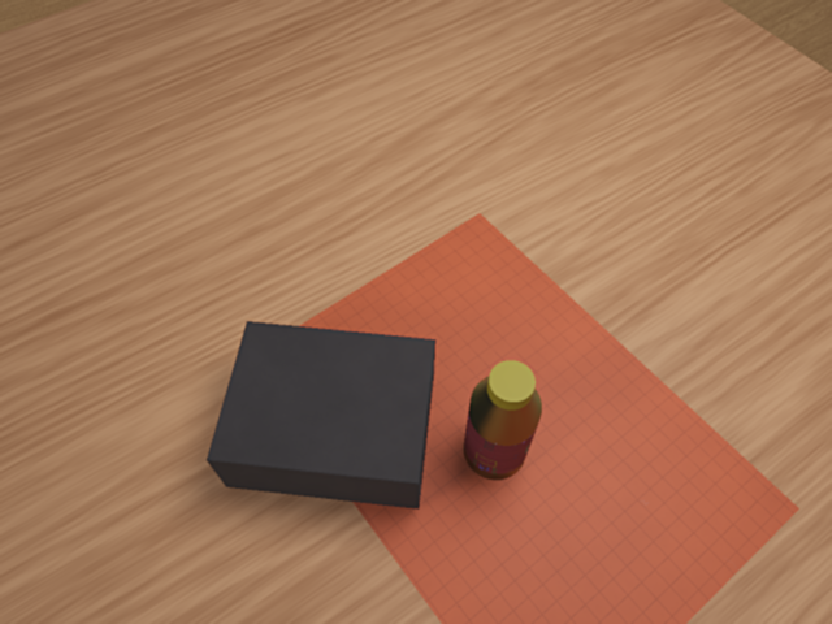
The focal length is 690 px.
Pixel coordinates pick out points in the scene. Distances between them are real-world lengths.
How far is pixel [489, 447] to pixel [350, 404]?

4 inches

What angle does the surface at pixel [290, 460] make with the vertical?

90 deg

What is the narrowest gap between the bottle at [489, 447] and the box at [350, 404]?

1 inch

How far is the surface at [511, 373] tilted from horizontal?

0 deg

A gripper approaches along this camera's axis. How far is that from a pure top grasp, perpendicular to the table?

32 deg

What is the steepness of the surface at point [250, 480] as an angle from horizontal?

90 deg

